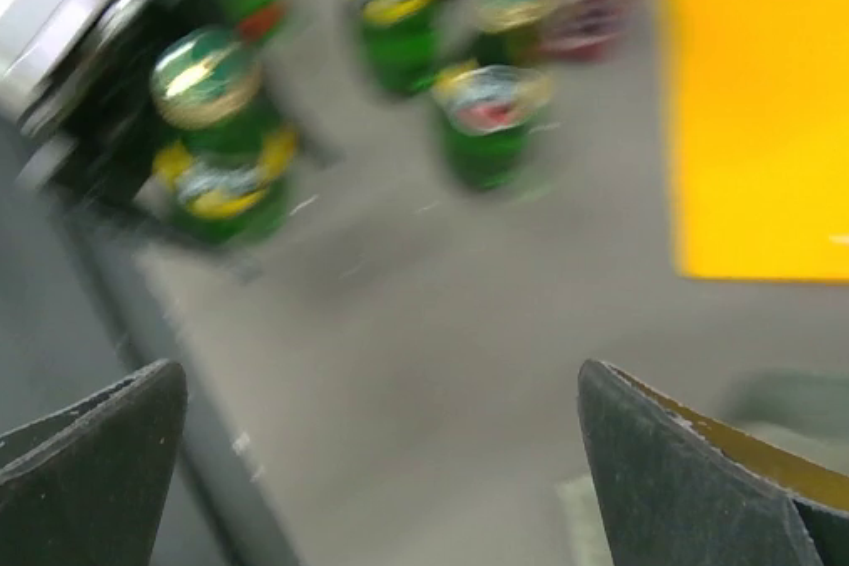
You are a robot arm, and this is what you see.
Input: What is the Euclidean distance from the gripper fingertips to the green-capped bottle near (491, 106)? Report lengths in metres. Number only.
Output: 0.252
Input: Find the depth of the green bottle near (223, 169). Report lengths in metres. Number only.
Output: 0.277
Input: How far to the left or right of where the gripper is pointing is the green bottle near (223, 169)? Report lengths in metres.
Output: left by 0.069
